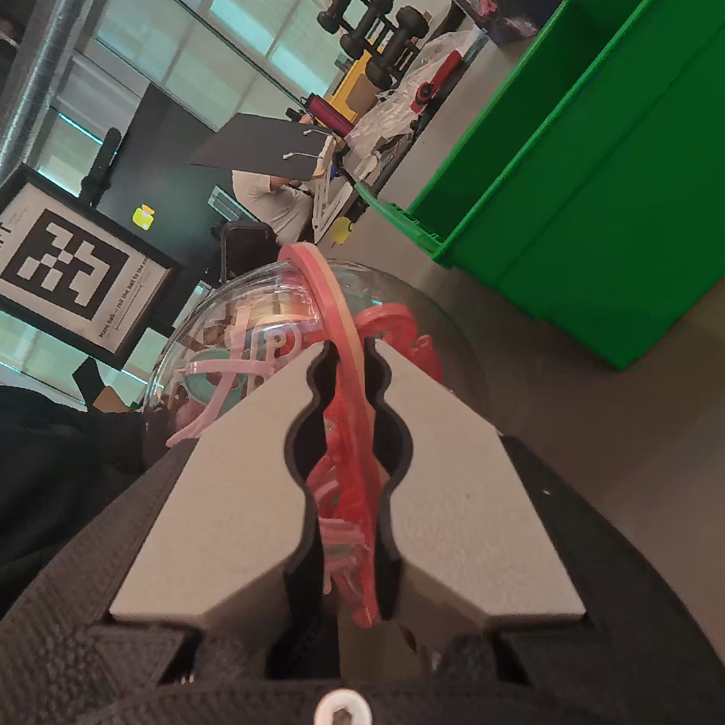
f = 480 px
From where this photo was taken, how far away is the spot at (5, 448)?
The spot at (5, 448) has a depth from the camera of 36.2 centimeters.
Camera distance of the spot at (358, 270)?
Relative to the camera, the spot at (358, 270) sits at a depth of 18.7 centimeters.
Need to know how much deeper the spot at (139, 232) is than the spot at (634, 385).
The spot at (139, 232) sits deeper in the scene than the spot at (634, 385), by 369.0 centimeters.
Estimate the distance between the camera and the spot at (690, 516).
The z-distance from the camera to the spot at (690, 516) is 15.3 centimeters.
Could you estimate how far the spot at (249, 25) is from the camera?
From where the picture was taken, the spot at (249, 25) is about 471.1 centimeters away.
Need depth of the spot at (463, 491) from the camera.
The camera sees the spot at (463, 491) at a depth of 8.2 centimeters.
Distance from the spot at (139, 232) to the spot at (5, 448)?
In the real scene, the spot at (5, 448) and the spot at (139, 232) are separated by 399.6 centimeters, point to point.
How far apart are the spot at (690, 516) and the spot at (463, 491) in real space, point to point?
A straight line from the spot at (690, 516) to the spot at (463, 491) would be 11.6 centimeters long.
